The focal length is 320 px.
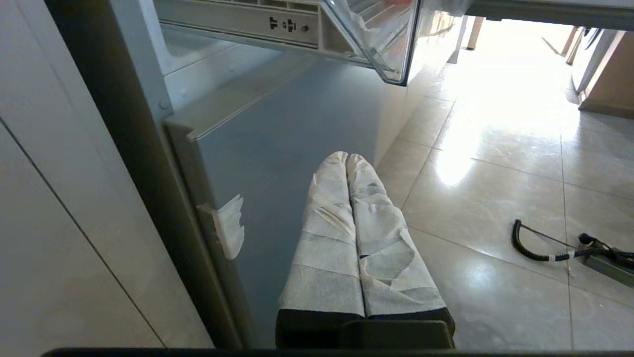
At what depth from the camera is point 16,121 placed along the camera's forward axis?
0.841 ft

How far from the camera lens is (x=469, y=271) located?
1020mm

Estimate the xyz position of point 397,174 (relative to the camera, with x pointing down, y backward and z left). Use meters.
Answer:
(-0.030, -1.331, -0.336)

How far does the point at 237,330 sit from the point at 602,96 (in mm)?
1996

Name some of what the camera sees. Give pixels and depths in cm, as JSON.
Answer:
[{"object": "grey-blue fridge", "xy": [297, 128], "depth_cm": 50.2}]

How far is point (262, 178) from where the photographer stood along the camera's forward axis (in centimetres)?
45.1

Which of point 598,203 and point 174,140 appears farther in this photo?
point 598,203

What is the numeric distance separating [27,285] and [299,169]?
37.2 cm

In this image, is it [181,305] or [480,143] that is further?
[480,143]

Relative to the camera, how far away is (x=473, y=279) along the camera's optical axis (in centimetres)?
99.9

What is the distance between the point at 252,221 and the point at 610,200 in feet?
4.576

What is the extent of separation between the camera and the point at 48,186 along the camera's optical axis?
0.956 ft

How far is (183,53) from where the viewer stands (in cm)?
35.4

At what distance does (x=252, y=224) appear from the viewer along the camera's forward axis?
0.467 meters

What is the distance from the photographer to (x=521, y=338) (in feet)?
2.890

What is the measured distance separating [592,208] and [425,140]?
26.12 inches

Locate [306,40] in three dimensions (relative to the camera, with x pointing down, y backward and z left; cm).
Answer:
(-13.0, -29.6, 0.9)
